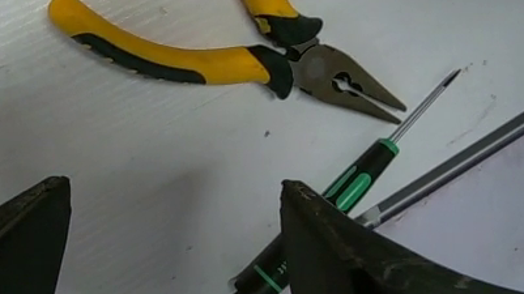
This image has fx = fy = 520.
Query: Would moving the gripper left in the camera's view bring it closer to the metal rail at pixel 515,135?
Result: no
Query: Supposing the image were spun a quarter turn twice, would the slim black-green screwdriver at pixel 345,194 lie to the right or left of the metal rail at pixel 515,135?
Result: right
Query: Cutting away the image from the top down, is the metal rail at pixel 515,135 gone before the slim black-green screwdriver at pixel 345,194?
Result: yes
